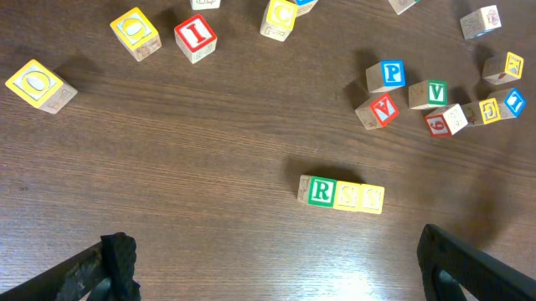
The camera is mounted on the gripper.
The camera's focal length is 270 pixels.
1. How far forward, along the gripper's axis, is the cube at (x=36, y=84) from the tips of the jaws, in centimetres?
15.8 centimetres
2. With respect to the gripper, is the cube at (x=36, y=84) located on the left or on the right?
Left
